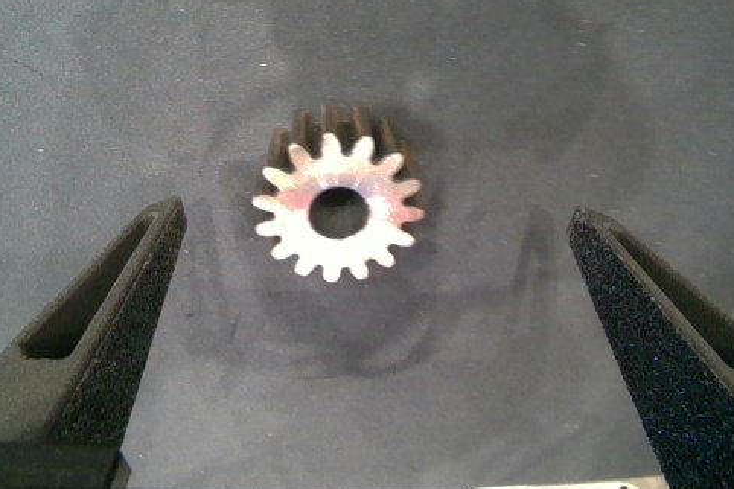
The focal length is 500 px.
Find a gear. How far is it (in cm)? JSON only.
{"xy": [331, 172], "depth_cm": 11.6}
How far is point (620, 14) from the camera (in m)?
0.121
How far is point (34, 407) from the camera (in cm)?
6.7
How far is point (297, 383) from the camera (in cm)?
18.9
